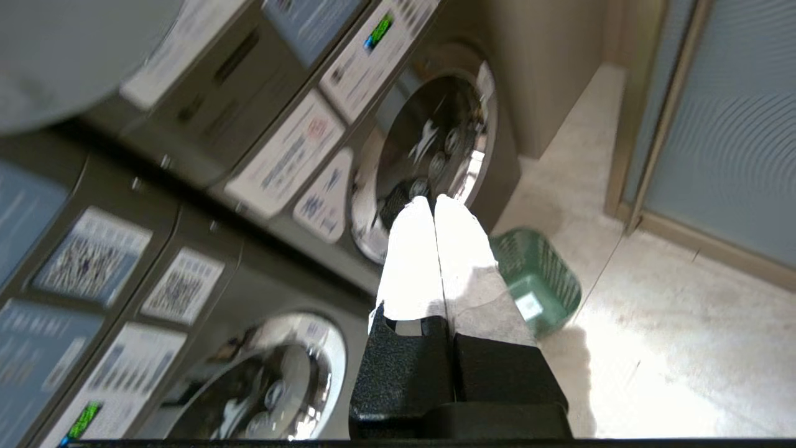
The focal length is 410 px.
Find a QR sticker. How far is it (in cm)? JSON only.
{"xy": [181, 293], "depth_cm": 60.2}
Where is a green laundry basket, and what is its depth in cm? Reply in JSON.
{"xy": [526, 256], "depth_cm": 116.5}
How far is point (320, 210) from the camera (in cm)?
74.2
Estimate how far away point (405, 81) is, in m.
0.779
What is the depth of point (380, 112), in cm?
75.7
